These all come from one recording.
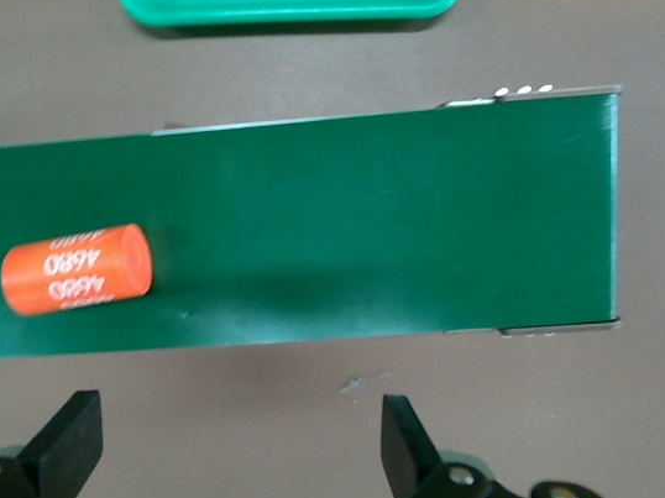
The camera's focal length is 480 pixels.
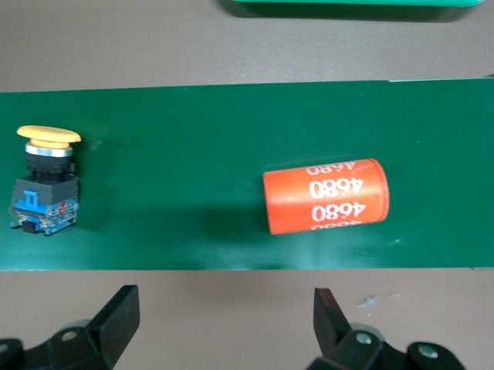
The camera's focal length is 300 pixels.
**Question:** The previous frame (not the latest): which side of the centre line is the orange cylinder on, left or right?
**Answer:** left

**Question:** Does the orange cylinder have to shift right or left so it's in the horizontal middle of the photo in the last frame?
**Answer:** left

